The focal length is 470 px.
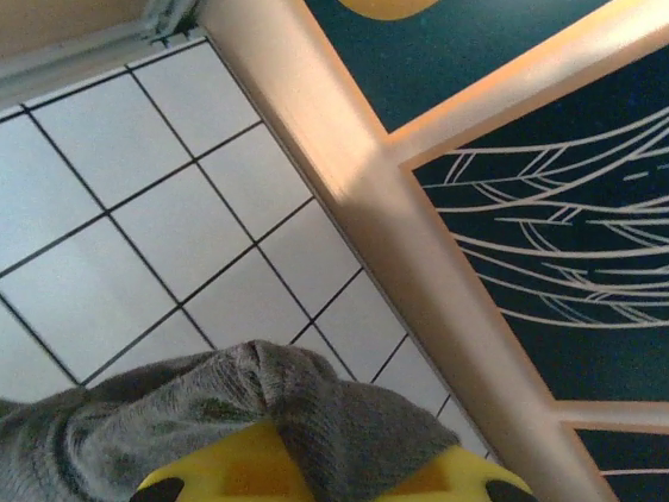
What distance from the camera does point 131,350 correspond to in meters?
0.374

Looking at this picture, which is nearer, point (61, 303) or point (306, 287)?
point (61, 303)

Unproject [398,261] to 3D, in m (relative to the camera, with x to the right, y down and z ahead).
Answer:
(0.073, 0.012, 0.542)

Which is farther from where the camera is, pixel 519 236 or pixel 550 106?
pixel 519 236

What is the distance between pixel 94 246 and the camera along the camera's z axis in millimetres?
374

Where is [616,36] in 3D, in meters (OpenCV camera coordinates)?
(0.186, -0.142, 0.315)

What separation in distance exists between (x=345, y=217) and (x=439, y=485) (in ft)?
1.598

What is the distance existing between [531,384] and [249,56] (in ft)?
1.554

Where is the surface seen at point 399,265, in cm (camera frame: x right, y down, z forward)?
(7.4, 1.7, 54.6)

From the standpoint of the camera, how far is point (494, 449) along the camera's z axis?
24.69 inches

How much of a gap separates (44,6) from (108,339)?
266 millimetres

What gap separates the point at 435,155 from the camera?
17.35 inches

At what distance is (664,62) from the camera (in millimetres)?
308

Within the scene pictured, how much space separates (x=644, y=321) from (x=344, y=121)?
0.329 m

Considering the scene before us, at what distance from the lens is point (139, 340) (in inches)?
14.95

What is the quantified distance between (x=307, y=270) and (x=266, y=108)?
7.15 inches

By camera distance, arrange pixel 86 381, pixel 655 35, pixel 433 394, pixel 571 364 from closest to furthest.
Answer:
pixel 655 35 < pixel 86 381 < pixel 571 364 < pixel 433 394

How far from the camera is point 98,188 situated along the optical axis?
38.7 cm

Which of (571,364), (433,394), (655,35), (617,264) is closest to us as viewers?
(655,35)

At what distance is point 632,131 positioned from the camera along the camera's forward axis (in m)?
0.339

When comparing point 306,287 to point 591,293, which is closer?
point 591,293

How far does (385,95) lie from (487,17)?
0.111 metres

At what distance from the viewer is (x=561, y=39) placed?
1.092 ft
